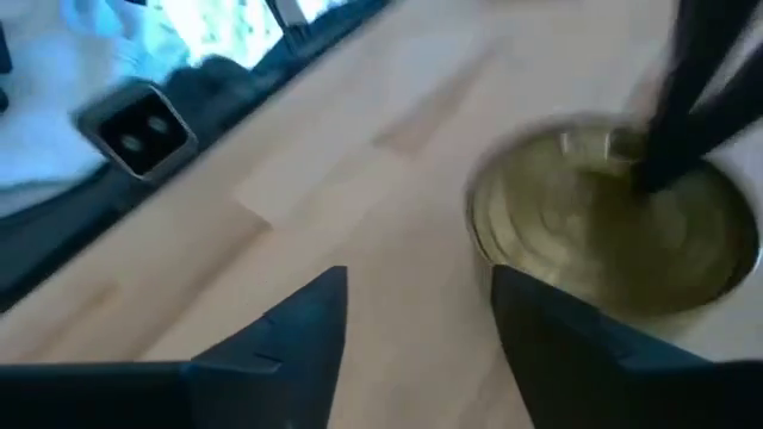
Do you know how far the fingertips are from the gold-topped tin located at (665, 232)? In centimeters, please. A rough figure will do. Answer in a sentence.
The gap from the gripper tips to the gold-topped tin located at (665, 232) is around 10 cm.
